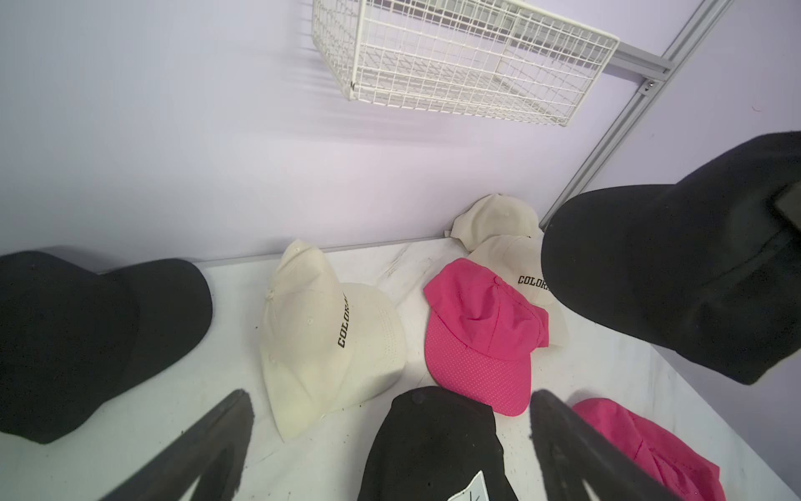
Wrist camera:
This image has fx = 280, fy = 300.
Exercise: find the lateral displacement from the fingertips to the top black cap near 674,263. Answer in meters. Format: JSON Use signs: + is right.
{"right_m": 0.21}
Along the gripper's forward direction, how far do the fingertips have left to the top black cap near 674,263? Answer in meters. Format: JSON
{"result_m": 0.12}
